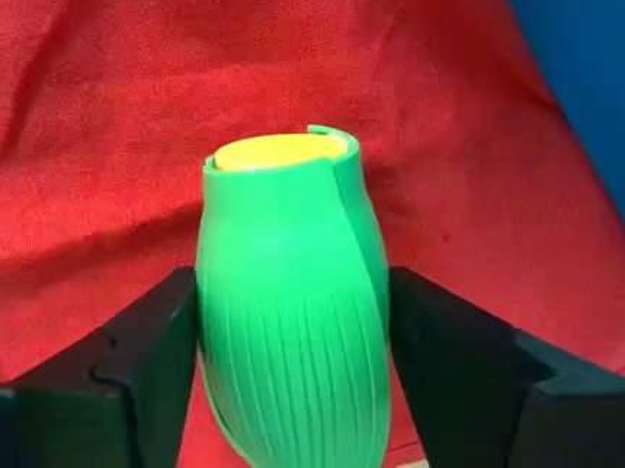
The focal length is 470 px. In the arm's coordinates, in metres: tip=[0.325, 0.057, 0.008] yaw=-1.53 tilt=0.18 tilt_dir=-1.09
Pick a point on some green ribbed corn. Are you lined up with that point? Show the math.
Green ribbed corn: pixel (289, 324)
Going straight down, the gripper lands at: (300, 292)
Offset right in the picture ≈ -0.006 m
Offset up in the picture ≈ 0.002 m
Picture right, in the arm's axes = (cos(yaw), sin(yaw)) = (cos(-1.53), sin(-1.53)) = (0.041, -0.999)
Picture up, in the arm's axes = (-sin(yaw), cos(yaw)) = (0.999, 0.041)
Move = offset right · picture right + offset up · picture up = -0.006 · (0.041, -0.999) + 0.002 · (0.999, 0.041) = (0.002, 0.006) m
Target = tip + move = (0.325, 0.057) + (0.002, 0.006) = (0.327, 0.063) m
Length of the move = √(0.002² + 0.006²) = 0.006 m
Lined up (within 0.02 m)? 0.006 < 0.02, so yes
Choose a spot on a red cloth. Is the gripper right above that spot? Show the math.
Red cloth: pixel (7, 118)
Going straight down, the gripper lands at: (300, 292)
Offset right in the picture ≈ -0.064 m
Offset up in the picture ≈ 0.039 m
Picture right, in the arm's axes = (cos(yaw), sin(yaw)) = (cos(-1.53), sin(-1.53)) = (0.041, -0.999)
Picture up, in the arm's axes = (-sin(yaw), cos(yaw)) = (0.999, 0.041)
Move = offset right · picture right + offset up · picture up = -0.064 · (0.041, -0.999) + 0.039 · (0.999, 0.041) = (0.036, 0.066) m
Target = tip + move = (0.325, 0.057) + (0.036, 0.066) = (0.361, 0.123) m
Length of the move = √(0.036² + 0.066²) = 0.075 m
Lined up (within 0.02 m)? 0.075 ≥ 0.02, so no
